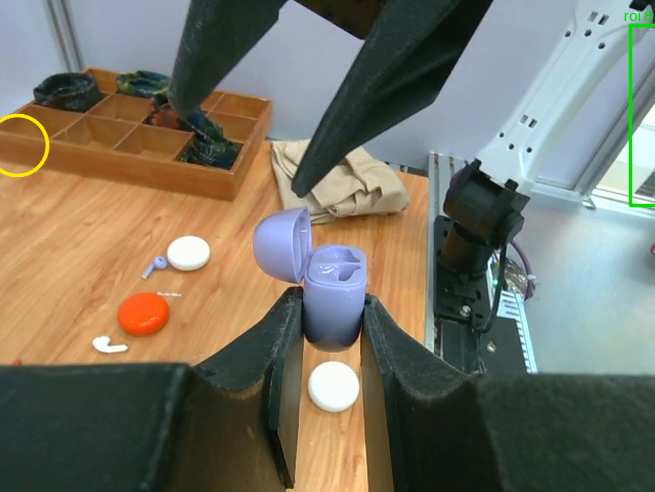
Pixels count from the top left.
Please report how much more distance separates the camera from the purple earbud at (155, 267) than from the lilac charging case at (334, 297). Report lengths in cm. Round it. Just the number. 35
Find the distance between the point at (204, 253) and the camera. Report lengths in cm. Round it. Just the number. 48
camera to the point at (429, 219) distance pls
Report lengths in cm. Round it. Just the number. 63
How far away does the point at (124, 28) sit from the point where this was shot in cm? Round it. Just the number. 73
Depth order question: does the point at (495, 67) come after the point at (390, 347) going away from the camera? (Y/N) Y
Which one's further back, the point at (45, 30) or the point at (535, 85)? point at (45, 30)
